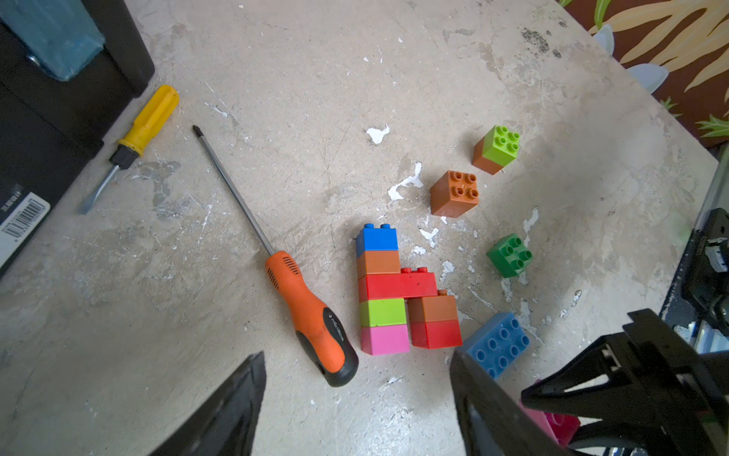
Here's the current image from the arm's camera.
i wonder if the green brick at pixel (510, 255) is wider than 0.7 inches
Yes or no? Yes.
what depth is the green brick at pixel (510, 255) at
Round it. Roughly 11 inches.
